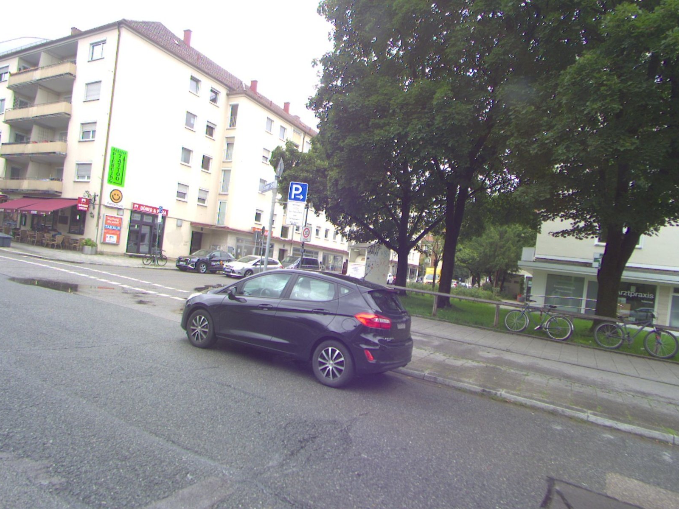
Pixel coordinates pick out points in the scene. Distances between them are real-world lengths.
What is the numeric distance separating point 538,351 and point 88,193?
29222 mm

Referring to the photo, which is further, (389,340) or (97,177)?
(97,177)

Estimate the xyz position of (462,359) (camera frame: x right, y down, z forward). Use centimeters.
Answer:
(243, 200, 826)

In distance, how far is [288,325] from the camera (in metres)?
5.90

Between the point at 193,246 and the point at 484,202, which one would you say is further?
the point at 193,246

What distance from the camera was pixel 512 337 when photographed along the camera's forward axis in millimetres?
11239

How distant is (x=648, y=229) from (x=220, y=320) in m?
11.4

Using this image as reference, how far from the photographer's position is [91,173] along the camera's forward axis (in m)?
28.4

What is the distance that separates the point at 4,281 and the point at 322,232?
38613 millimetres

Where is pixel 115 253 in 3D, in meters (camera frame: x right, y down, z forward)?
(-15.40, -0.05, 28.51)

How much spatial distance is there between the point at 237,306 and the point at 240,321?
9.2 inches

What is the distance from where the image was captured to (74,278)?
14024mm

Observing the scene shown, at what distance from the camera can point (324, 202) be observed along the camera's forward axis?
726 inches

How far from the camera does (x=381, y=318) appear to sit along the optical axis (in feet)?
18.1

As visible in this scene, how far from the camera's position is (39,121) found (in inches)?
1264

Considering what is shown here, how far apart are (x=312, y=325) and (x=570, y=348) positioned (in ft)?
26.2

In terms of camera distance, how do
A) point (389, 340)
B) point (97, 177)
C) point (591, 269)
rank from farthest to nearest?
point (97, 177)
point (591, 269)
point (389, 340)

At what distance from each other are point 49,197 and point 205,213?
11.1 meters

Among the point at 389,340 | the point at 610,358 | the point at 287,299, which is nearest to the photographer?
the point at 389,340

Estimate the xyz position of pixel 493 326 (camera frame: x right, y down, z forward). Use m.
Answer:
(4.61, 2.08, 12.59)

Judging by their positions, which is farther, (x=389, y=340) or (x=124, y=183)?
(x=124, y=183)

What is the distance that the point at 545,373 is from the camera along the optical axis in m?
7.80

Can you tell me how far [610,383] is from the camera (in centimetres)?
756
